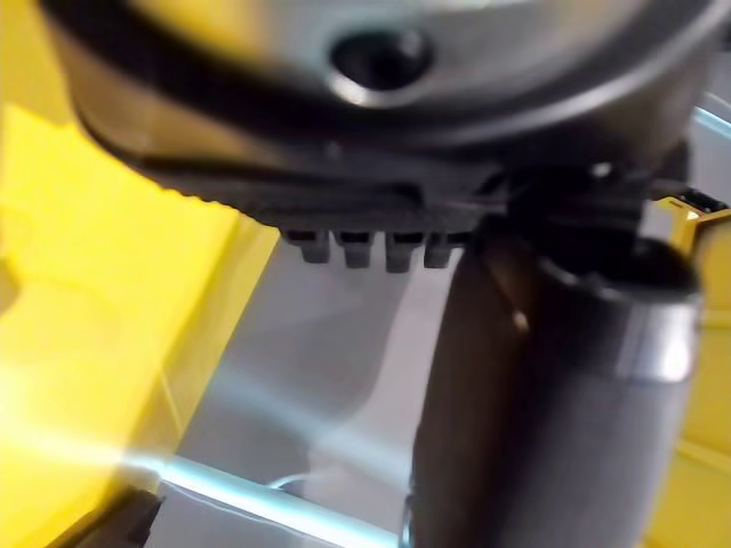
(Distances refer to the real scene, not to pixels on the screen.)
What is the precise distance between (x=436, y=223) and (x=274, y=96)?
41mm

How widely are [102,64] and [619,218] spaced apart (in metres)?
0.078

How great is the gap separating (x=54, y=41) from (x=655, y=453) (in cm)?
10.0

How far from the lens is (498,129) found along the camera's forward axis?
0.154 feet

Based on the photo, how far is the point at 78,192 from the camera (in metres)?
0.142

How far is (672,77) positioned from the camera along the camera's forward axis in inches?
1.79

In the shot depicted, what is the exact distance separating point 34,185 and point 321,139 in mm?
136

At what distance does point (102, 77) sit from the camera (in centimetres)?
4.5

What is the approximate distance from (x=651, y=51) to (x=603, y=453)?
0.054 metres

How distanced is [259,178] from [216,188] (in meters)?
0.010

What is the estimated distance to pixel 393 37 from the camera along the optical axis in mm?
42

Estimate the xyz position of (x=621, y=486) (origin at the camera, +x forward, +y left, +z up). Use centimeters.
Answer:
(5.0, -3.6, -2.9)

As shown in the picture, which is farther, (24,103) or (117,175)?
(117,175)

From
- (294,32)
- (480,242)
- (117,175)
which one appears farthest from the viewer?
(117,175)

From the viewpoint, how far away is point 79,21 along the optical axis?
1.60 inches

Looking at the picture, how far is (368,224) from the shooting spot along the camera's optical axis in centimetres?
8.0

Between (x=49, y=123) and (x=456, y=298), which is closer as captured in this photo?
(x=456, y=298)

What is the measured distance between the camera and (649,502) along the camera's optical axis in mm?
52

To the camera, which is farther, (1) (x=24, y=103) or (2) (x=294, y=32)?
(1) (x=24, y=103)

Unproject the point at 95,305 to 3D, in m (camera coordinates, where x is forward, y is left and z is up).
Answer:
(0.187, 0.157, -0.008)

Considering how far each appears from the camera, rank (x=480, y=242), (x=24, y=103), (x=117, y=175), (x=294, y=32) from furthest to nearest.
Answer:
(x=117, y=175) > (x=24, y=103) > (x=480, y=242) > (x=294, y=32)

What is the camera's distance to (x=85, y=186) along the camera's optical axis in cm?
14.4

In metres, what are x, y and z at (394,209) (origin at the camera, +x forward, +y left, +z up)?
(0.068, -0.003, 0.016)
